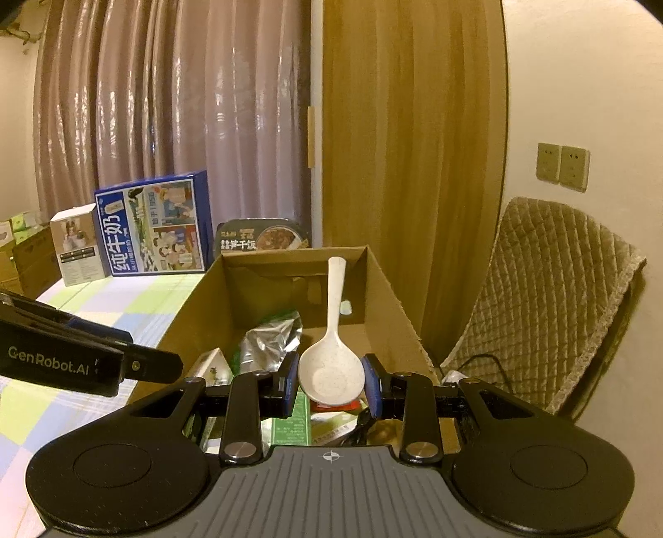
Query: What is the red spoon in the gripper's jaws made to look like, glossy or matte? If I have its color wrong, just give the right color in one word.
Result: White
Query: how far is point x=129, y=301 from the speckled white plastic rice spoon near x=332, y=373 in real life
No need to be exact.
Result: Straight-line distance, the speckled white plastic rice spoon near x=332, y=373 to point x=129, y=301: 585 mm.
Query: From this vantage point, how far off is point x=246, y=232? No need to be exact.
Result: Relative to the camera, point x=246, y=232 sits at a depth of 609 mm.
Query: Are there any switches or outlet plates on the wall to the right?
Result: Yes, two side by side.
Query: Depth estimate for point x=250, y=121, please. No need to be exact.
Result: The photo places point x=250, y=121 at a depth of 1331 mm.
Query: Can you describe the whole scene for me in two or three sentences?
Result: A black gripper holds a pale spoon upright over an open cardboard box filled with assorted packages. To the left is a table with a pastel checked covering and several boxes on it, with a shiny pinkish curtain behind. On the right, a chair with a quilted beige cover stands by a plain wall, next to a wood-grain panel.
